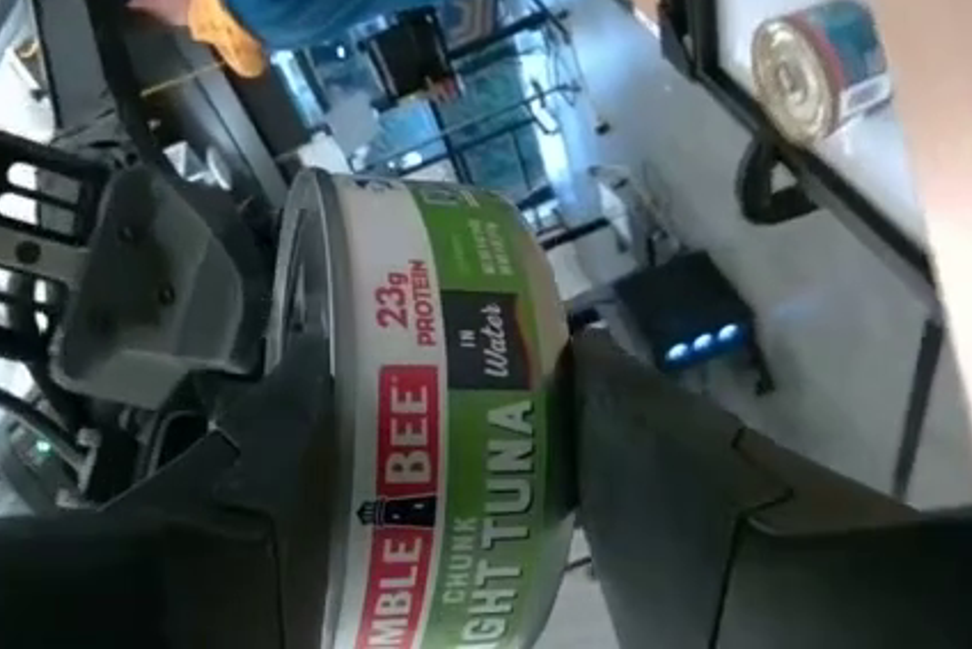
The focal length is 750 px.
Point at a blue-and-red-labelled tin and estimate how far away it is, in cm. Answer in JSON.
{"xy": [821, 76], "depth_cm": 44.2}
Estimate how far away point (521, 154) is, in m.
5.568
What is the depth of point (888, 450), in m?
2.699
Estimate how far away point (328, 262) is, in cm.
9.8
